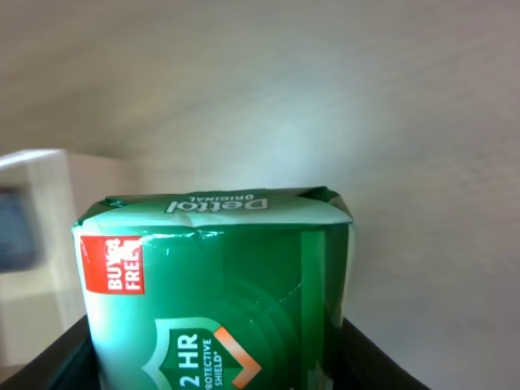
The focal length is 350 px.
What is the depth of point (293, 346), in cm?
6.6
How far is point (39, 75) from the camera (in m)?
0.36
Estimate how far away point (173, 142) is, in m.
0.32
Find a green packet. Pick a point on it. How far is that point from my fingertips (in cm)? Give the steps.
Where the fingertips would meet: pixel (212, 322), depth ≈ 9.5 cm
Green packet: pixel (215, 267), depth ≈ 6.4 cm
Forward = object depth - fingertip depth = 6.4 - 9.5 = -3.1 cm
Right of the fingertips ≈ 0.0 cm
Down from the fingertips ≈ -2.2 cm
Straight-line distance = sqrt(forward^2 + right^2 + down^2) = sqrt((-3.1)^2 + 0.0^2 + (-2.2)^2) = 3.8 cm
